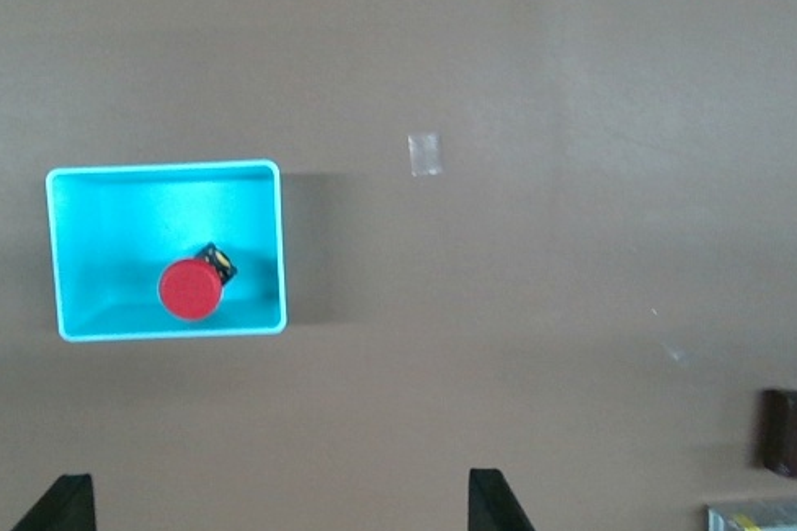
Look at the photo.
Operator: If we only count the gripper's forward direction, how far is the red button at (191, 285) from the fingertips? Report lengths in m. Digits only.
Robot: 0.225
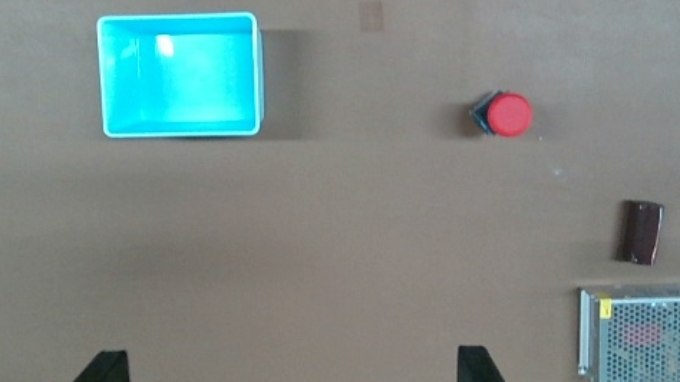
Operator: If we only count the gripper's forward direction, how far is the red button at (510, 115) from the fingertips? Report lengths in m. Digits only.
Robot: 0.327
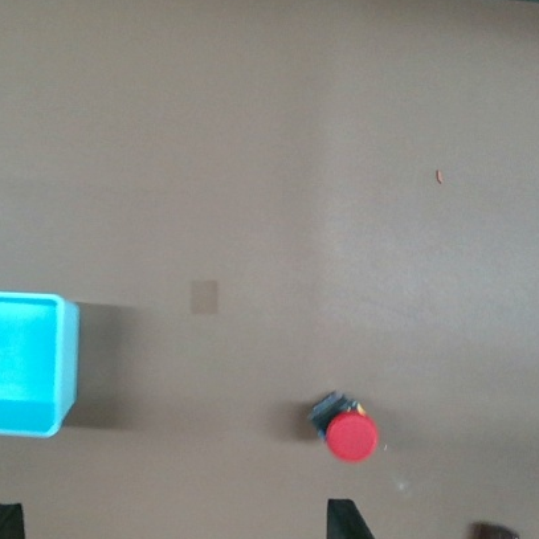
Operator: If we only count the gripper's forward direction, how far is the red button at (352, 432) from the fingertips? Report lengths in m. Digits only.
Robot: 0.214
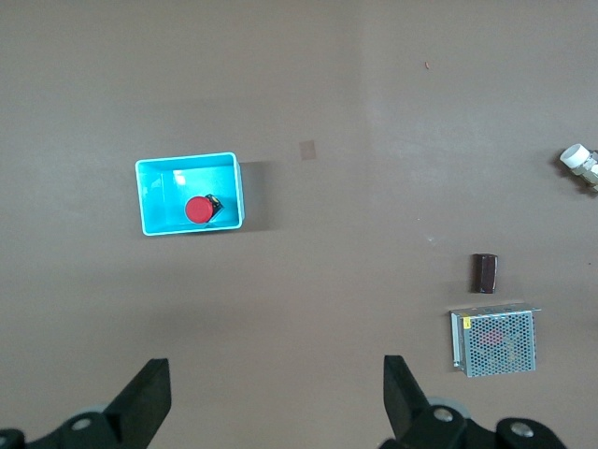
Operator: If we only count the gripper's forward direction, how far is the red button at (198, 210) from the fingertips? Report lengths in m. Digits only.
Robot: 0.349
